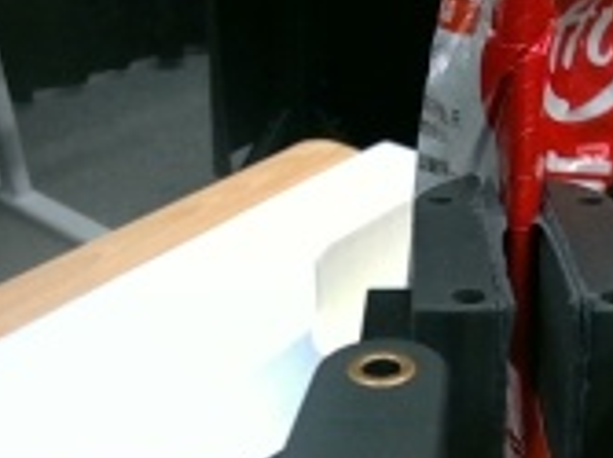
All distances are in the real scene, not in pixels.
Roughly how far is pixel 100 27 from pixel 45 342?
7.235ft

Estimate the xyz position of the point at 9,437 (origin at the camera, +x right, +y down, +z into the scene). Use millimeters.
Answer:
(-140, 102, 408)

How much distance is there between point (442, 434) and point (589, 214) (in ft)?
0.151

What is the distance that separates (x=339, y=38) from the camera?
1502 millimetres

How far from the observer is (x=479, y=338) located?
0.265 feet

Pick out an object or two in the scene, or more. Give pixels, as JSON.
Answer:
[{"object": "red film", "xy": [600, 31]}]

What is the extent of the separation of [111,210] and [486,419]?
6.224 ft

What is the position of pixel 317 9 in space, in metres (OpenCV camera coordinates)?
(0.028, -0.399, 1.498)

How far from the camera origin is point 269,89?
1.580 m

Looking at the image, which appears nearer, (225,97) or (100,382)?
(100,382)

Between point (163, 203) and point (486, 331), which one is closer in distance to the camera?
point (486, 331)

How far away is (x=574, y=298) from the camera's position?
79 mm

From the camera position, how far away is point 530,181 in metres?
0.106

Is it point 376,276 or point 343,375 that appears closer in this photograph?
point 343,375

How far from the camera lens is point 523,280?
100mm

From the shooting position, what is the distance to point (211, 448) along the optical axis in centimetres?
39.6

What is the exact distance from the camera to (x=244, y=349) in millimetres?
462

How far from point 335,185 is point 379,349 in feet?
1.850
